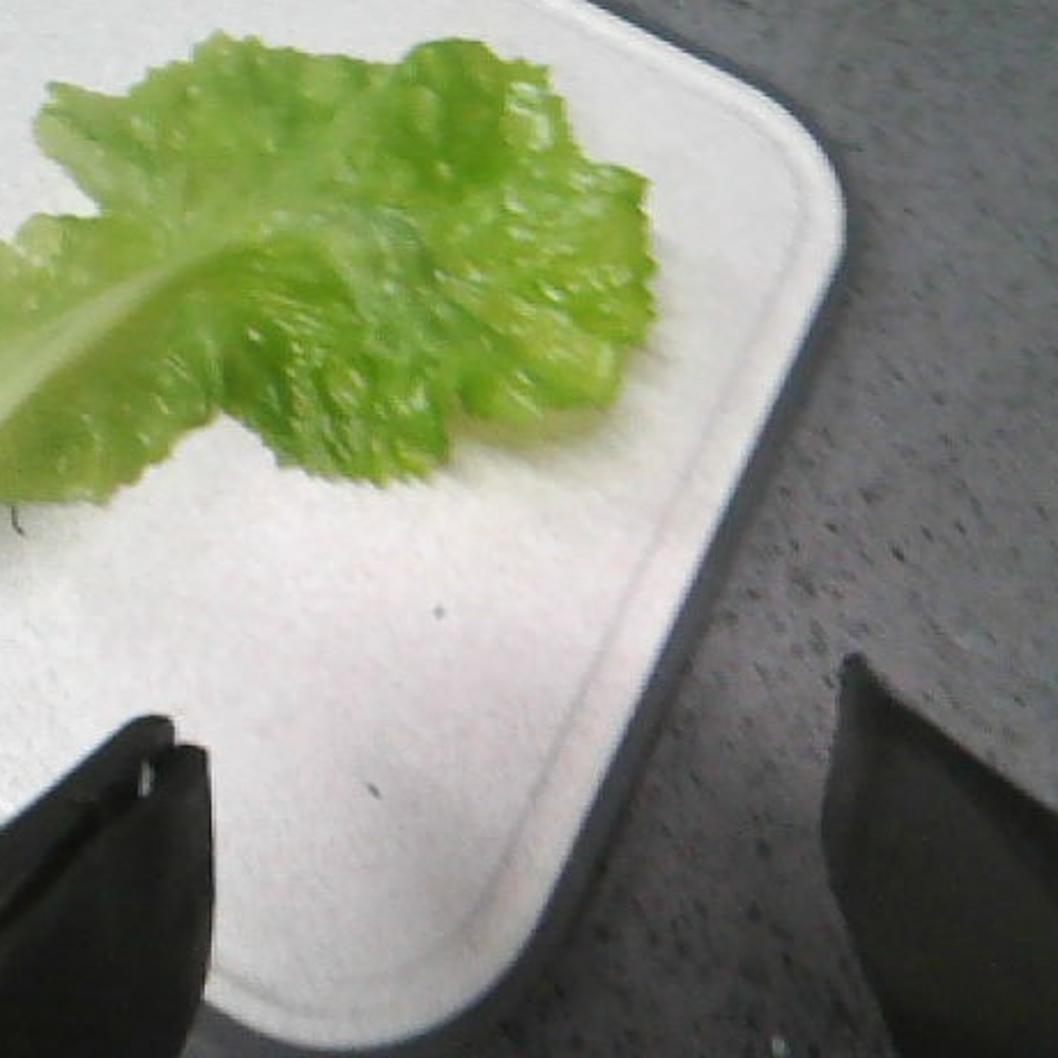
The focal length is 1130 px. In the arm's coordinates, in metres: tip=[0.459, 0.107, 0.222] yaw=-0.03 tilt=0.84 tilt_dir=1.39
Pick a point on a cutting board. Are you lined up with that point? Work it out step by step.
Cutting board: at (410, 668)
Where the gripper would land if it went straight down: (436, 900)
Offset right in the picture ≈ -0.005 m
Offset up in the picture ≈ 0.041 m
Picture right, in the arm's axes = (cos(yaw), sin(yaw)) = (cos(-0.03), sin(-0.03)) = (1.000, -0.030)
Picture up, in the arm's axes = (-sin(yaw), cos(yaw)) = (0.030, 1.000)
Move = offset right * picture right + offset up * picture up = -0.005 * (1.000, -0.030) + 0.041 * (0.030, 1.000) = (-0.004, 0.041) m
Target = tip + move = (0.459, 0.107) + (-0.004, 0.041) = (0.455, 0.148) m
Length of the move = sqrt((-0.004)^2 + 0.041^2) = 0.041 m
Lined up (within 0.02 m)? 0.041 >= 0.02, so no
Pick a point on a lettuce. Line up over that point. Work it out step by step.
Lettuce: at (343, 254)
Where the gripper would land if it went straight down: (436, 900)
Offset right in the picture ≈ -0.021 m
Offset up in the picture ≈ 0.115 m
Picture right, in the arm's axes = (cos(yaw), sin(yaw)) = (cos(-0.03), sin(-0.03)) = (1.000, -0.030)
Picture up, in the arm's axes = (-sin(yaw), cos(yaw)) = (0.030, 1.000)
Move = offset right * picture right + offset up * picture up = -0.021 * (1.000, -0.030) + 0.115 * (0.030, 1.000) = (-0.018, 0.116) m
Target = tip + move = (0.459, 0.107) + (-0.018, 0.116) = (0.441, 0.223) m
Length of the move = sqrt((-0.018)^2 + 0.116^2) = 0.117 m
Lined up before moving (within 0.02 m)? 0.117 >= 0.02, so no
